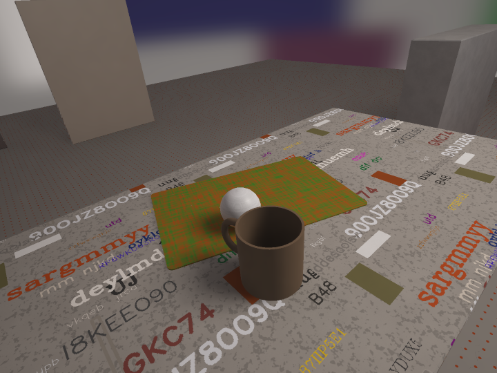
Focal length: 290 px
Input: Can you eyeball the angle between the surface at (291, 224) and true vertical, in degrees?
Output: 0
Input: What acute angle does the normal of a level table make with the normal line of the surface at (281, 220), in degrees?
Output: 90
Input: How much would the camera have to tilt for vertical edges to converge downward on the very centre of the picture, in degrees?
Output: 59
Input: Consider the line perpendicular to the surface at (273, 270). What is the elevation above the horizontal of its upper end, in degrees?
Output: 0
